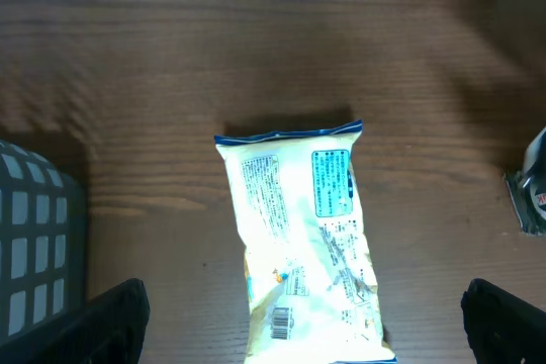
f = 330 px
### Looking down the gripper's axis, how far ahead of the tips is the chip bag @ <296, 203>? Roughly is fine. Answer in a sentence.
Projected onto the approach axis, the distance from the fingertips to the chip bag @ <296, 203> comes to 18 centimeters.

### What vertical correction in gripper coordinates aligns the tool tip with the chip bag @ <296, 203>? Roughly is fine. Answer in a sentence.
The up/down offset of the chip bag @ <296, 203> from the tool axis, in gripper coordinates, is 7 centimeters down.

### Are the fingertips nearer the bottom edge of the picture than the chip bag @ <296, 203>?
Yes.

